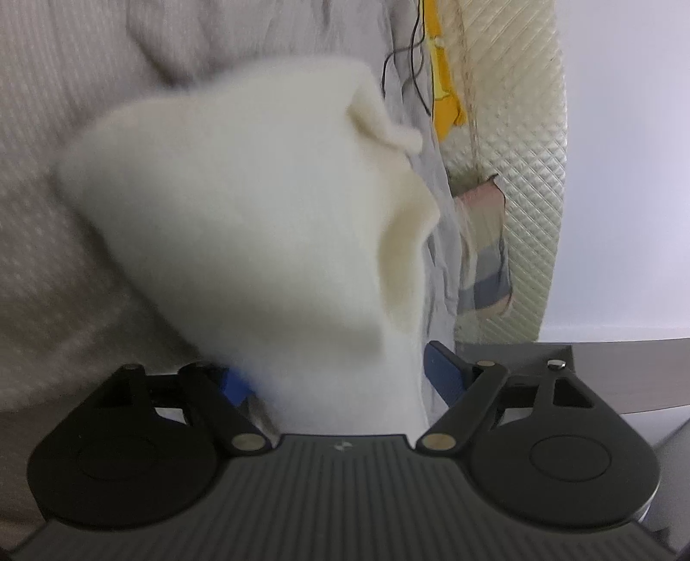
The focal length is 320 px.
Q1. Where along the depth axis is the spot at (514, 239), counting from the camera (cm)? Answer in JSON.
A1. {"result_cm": 122.2}

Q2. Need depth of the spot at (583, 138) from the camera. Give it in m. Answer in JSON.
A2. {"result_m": 0.914}

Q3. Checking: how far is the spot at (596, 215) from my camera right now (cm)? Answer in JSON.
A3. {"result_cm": 108.4}

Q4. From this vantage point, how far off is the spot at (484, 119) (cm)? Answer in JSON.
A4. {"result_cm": 96.5}

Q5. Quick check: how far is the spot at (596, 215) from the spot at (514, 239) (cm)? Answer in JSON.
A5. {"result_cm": 44.1}

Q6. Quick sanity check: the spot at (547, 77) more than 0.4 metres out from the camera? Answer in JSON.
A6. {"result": true}

